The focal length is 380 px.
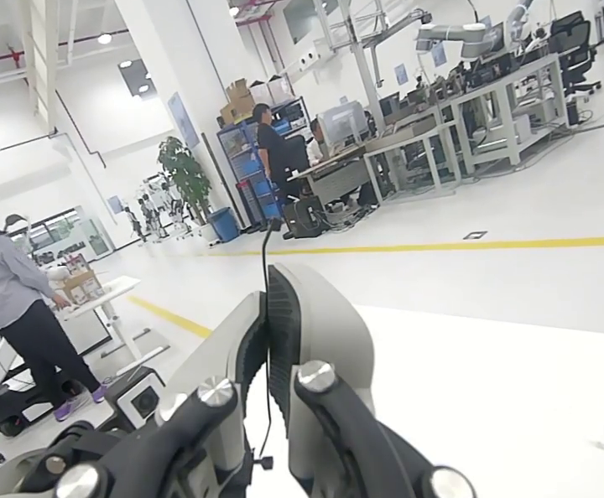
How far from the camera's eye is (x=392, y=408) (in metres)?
0.487

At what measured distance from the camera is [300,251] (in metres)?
4.080

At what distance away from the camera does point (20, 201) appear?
5.944 meters

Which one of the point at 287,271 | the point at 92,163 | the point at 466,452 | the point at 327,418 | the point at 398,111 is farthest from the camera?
the point at 92,163

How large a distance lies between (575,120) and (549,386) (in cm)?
483.4

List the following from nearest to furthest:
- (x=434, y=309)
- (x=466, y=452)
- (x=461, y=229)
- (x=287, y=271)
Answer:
(x=287, y=271), (x=466, y=452), (x=434, y=309), (x=461, y=229)

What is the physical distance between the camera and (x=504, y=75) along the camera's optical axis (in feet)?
12.520

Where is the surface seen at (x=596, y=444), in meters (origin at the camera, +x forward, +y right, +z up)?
(0.360, 0.272, -0.185)

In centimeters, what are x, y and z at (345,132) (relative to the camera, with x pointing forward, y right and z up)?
(460.7, 47.1, 132.5)

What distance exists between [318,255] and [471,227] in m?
1.397

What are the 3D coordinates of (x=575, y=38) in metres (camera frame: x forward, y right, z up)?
(4.818, 3.038, 2.325)

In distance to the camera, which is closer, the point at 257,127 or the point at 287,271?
the point at 287,271

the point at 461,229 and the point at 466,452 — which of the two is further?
the point at 461,229

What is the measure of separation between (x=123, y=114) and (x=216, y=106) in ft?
8.666

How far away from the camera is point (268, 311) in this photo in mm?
116

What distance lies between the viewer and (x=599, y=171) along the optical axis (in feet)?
9.632

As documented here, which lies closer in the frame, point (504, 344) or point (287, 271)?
point (287, 271)

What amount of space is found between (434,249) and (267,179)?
260.7cm

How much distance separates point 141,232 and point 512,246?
18.722ft

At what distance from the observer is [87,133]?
252.53 inches

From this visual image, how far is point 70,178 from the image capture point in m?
6.445

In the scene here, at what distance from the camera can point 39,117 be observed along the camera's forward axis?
6.392 meters

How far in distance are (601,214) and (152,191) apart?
19.389 ft
